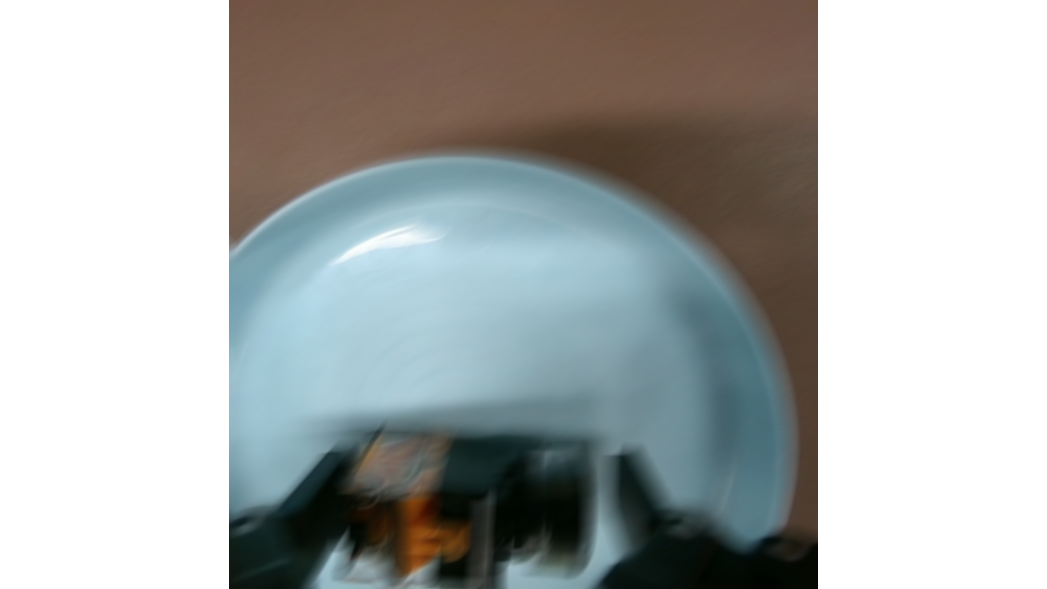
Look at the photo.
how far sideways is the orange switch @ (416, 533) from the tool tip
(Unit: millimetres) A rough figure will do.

Should be 15 mm to the left.

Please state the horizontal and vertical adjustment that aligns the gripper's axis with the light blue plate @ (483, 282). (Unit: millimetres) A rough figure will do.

Approximately 2 mm to the right and 69 mm up.

